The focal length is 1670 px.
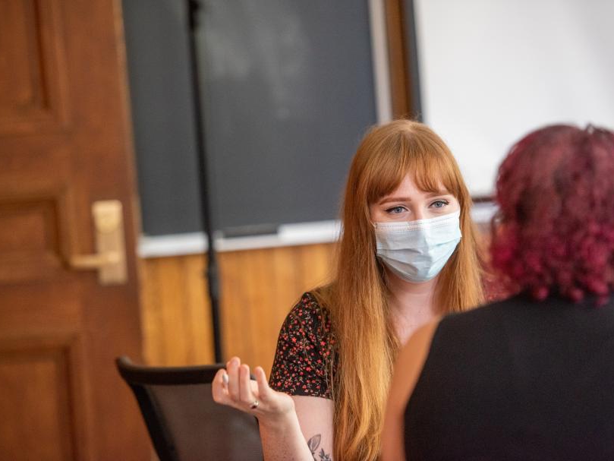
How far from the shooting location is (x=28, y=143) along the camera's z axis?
471 cm

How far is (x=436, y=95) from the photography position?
5975mm

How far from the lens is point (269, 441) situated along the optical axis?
105 inches

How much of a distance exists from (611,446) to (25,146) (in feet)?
10.5

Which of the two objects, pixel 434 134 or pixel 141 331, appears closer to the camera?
pixel 434 134

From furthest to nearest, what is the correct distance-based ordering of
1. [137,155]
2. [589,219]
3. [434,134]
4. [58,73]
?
[137,155]
[58,73]
[434,134]
[589,219]

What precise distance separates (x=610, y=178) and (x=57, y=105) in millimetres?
3105

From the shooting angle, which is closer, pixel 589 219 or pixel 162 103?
pixel 589 219

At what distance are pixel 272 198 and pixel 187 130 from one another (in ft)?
1.31

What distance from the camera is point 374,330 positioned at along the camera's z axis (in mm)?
3041

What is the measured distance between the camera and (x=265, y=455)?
272 centimetres

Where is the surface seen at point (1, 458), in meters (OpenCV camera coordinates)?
(-0.86, 0.64, 4.68)

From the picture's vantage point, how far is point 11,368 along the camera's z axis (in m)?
4.71

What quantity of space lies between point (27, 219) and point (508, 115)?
205 centimetres

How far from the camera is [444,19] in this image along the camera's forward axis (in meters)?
5.96

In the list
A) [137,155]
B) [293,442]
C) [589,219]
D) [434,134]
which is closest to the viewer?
[589,219]

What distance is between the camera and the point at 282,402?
2.48 meters

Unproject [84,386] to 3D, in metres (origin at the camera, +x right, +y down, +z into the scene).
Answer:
(-0.63, 0.44, 4.71)

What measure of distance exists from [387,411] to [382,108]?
4078 mm

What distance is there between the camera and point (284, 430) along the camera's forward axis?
261cm

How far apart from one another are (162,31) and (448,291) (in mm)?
2766

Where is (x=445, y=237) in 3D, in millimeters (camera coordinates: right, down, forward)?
(255, 13, 3075)

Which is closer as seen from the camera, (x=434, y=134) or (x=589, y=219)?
(x=589, y=219)
